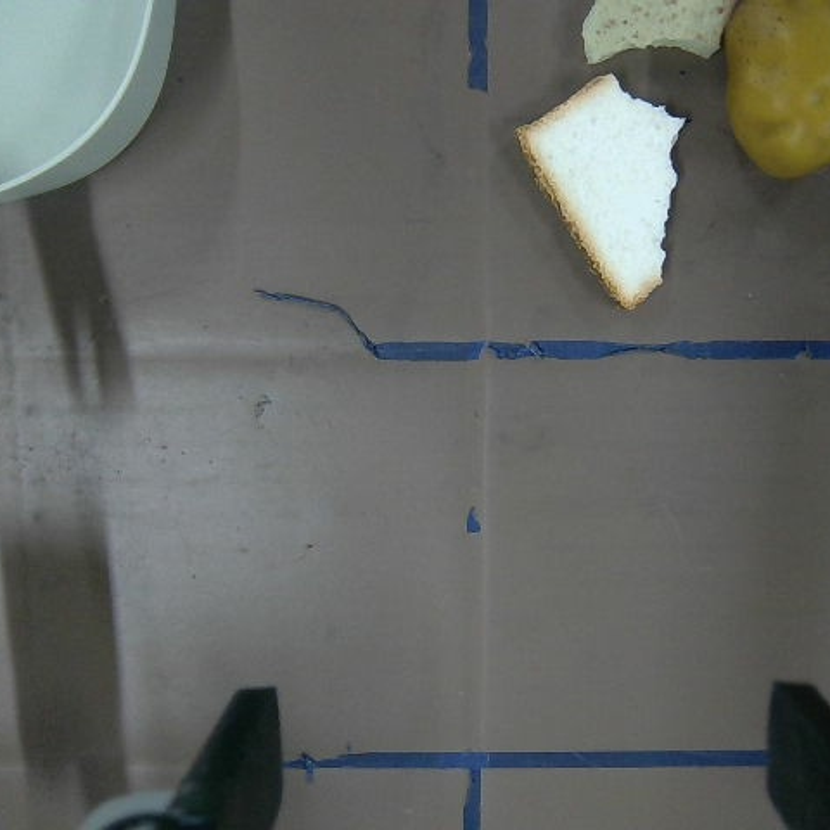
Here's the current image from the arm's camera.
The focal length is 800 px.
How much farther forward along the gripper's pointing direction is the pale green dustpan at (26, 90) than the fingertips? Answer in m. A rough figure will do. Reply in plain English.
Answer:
Ignoring sideways offset, the pale green dustpan at (26, 90) is ahead of the fingertips along the gripper's pointing direction by 0.27 m.
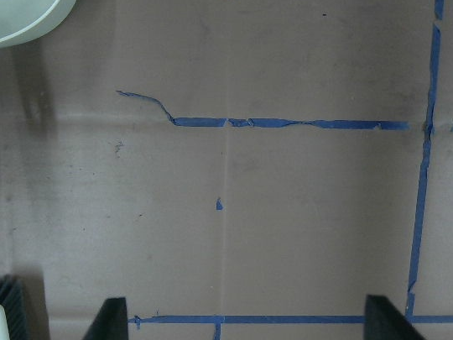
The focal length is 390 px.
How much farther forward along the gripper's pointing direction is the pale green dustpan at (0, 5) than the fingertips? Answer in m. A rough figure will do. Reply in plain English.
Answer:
Ignoring sideways offset, the pale green dustpan at (0, 5) is ahead of the fingertips along the gripper's pointing direction by 0.28 m.
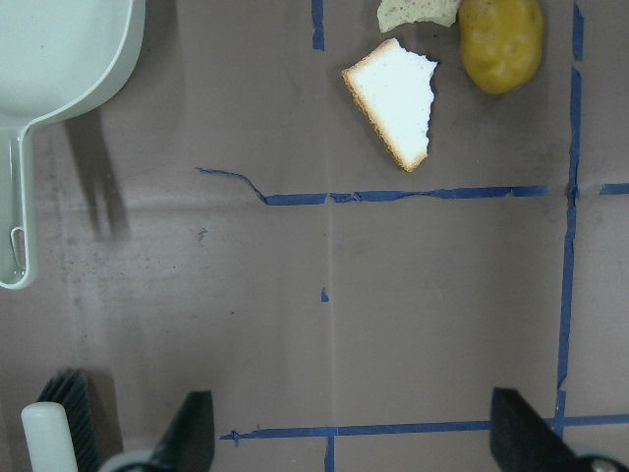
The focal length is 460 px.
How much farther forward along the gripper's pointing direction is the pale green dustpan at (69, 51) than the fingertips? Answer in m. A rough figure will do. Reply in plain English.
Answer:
Ignoring sideways offset, the pale green dustpan at (69, 51) is ahead of the fingertips along the gripper's pointing direction by 0.27 m.
